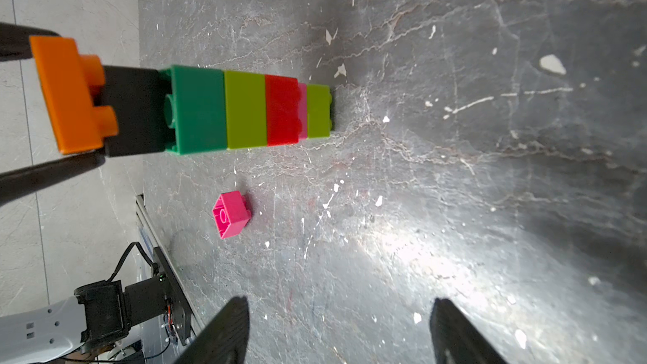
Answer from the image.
In the photo, does the loose pink brick at column 231, row 212 appear to the left of the hand? Reply YES or NO.
YES.
If we only count the gripper's forward direction, how far is the loose pink brick at column 231, row 212 from the fingertips (centimeters)? Just the number.
15.3
In gripper-forward terms, how far away is the orange brick at column 65, row 92 from the tips (centimeters)? Just the number.
2.3
sideways move needed to align with the orange brick at column 65, row 92 (centimeters)?
left 8.8
